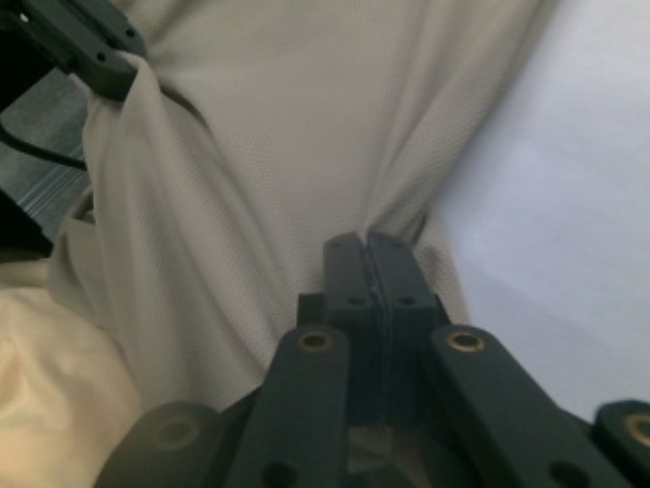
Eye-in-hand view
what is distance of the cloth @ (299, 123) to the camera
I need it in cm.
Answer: 13.7
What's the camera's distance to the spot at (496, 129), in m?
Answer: 0.121
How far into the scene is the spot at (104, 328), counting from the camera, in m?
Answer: 0.216
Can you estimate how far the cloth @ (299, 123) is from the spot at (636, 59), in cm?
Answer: 10.2
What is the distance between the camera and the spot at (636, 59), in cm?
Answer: 13.0
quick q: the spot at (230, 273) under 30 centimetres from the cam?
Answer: Yes
